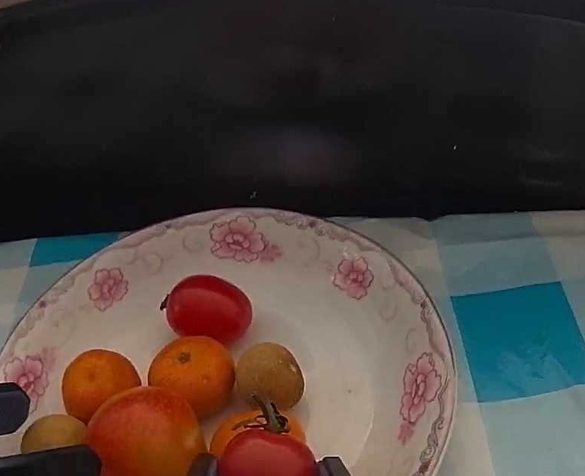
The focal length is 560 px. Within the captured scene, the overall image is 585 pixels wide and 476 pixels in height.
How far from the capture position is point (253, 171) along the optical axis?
0.950 ft

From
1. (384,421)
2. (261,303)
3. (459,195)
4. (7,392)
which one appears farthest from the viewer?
(459,195)

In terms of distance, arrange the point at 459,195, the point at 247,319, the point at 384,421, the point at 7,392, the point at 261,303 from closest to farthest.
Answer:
the point at 7,392, the point at 384,421, the point at 247,319, the point at 261,303, the point at 459,195

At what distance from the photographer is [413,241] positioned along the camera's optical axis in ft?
0.910

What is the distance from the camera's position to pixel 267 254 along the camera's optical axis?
0.261 meters

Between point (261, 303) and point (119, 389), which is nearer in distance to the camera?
point (119, 389)

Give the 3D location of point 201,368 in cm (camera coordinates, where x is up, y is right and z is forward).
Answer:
(-4.8, -3.4, 20.3)

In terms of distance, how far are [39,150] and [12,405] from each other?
0.167m

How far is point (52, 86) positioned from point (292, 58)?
12.2cm

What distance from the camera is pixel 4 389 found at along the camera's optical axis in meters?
0.169

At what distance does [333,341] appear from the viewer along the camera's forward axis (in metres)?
0.231

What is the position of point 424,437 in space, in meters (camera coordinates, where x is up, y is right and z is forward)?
(-0.063, 0.044, 0.172)

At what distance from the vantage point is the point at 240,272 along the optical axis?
262 mm

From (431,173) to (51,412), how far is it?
21.1 cm

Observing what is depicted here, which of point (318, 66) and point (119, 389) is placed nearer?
point (119, 389)

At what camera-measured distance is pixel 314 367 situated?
0.224 m

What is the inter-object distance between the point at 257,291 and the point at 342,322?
44mm

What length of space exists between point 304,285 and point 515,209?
0.126 m

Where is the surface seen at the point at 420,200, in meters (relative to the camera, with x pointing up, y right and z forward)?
(0.021, 0.067, 0.291)

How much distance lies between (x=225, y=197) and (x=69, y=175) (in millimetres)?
90

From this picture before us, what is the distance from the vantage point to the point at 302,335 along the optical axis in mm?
236

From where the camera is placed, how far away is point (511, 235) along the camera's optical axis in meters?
0.274

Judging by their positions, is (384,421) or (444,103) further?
(444,103)
